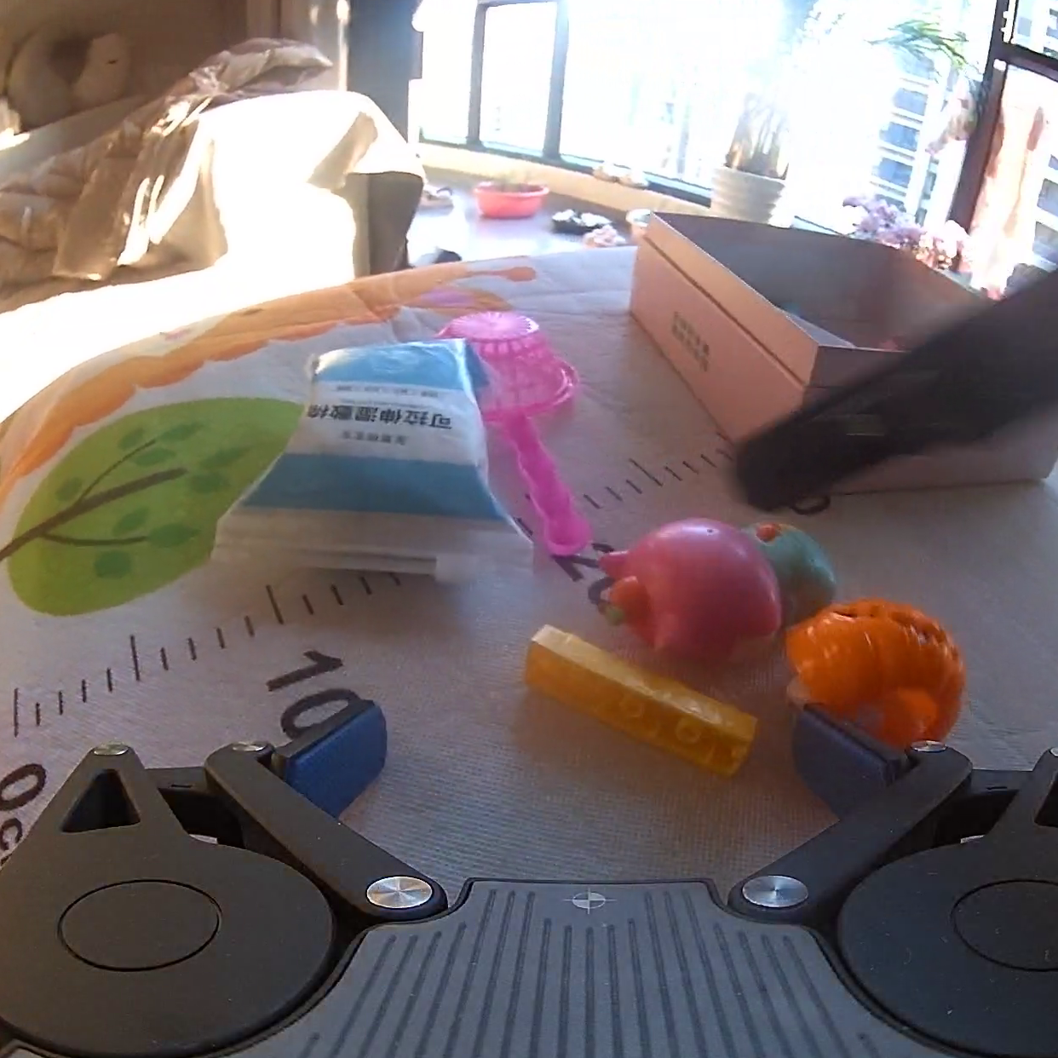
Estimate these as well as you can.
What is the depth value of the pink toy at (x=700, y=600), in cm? About 16.6 cm.
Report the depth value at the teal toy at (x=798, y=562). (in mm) The camera is 184 mm from the teal toy at (x=798, y=562).
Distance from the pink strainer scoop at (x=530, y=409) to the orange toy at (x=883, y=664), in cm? Somewhere around 19.0 cm.
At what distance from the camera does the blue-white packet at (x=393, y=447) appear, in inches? Close to 7.3 in.
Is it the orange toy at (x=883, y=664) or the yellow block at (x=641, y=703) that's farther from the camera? The yellow block.
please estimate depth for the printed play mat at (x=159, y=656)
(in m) Roughly 0.165 m from the viewpoint.
